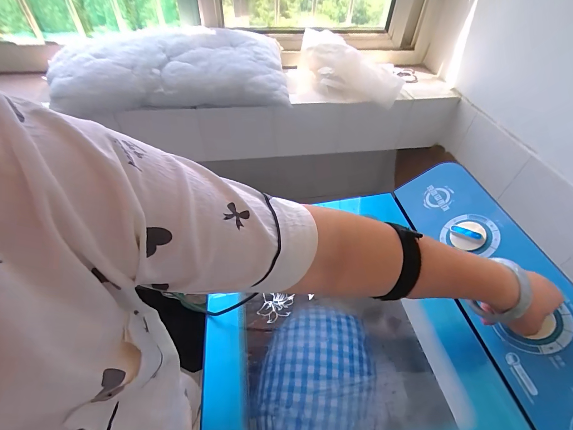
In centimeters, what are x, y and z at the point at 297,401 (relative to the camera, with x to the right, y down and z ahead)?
(1.7, 29.3, 45.0)

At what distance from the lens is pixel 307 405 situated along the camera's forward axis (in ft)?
1.466

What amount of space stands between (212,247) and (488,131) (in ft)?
2.560

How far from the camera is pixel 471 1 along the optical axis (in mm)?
739

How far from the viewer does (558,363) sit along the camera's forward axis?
0.344 m

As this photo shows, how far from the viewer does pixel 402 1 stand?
31.47 inches

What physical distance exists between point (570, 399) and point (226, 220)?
43.6 cm

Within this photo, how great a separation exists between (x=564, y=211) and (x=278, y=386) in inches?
26.09

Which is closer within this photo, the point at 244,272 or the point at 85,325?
the point at 85,325

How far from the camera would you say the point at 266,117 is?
739 millimetres

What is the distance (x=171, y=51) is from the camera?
69.3 centimetres

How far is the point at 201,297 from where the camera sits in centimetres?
90.1

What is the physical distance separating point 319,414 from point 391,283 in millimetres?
301

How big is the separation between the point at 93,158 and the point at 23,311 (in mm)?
82

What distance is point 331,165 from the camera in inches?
38.93

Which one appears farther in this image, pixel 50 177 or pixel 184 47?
pixel 184 47

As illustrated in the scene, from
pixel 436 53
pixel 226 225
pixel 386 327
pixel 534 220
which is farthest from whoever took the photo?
pixel 436 53

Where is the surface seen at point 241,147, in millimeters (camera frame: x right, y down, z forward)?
(-127, -192, 813)

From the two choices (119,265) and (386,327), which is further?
(386,327)

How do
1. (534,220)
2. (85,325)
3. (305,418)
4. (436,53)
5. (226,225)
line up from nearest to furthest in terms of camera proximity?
(85,325) → (226,225) → (305,418) → (534,220) → (436,53)

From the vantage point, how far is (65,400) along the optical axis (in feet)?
0.514

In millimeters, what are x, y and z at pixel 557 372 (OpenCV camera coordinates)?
(323, 187, 341)

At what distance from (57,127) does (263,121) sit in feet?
2.081
